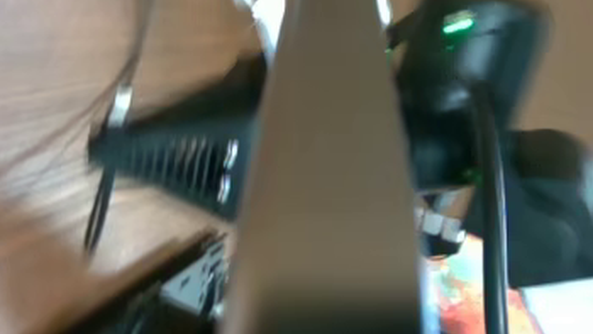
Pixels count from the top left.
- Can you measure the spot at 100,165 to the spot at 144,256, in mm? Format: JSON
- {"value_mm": 293}
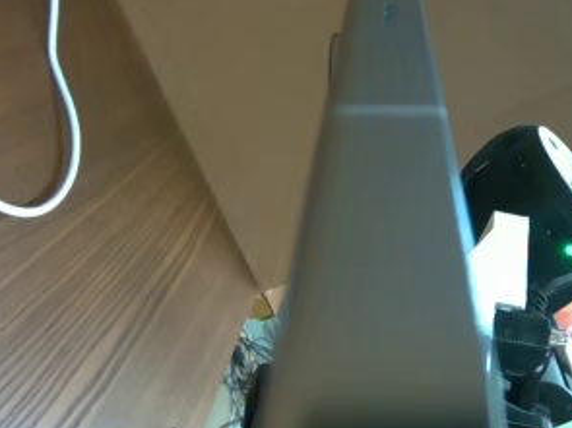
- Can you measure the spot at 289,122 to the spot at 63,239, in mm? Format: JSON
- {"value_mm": 395}
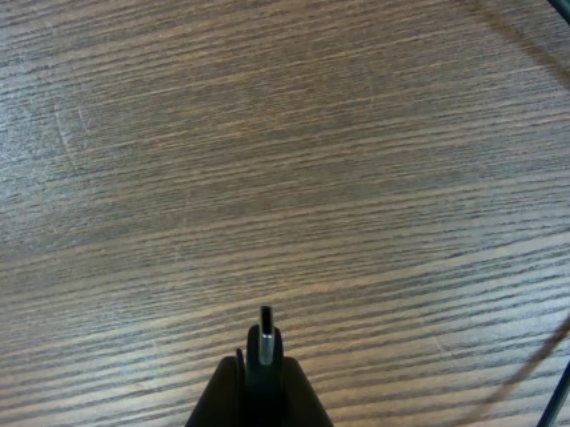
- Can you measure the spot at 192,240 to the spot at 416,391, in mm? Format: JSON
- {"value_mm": 107}
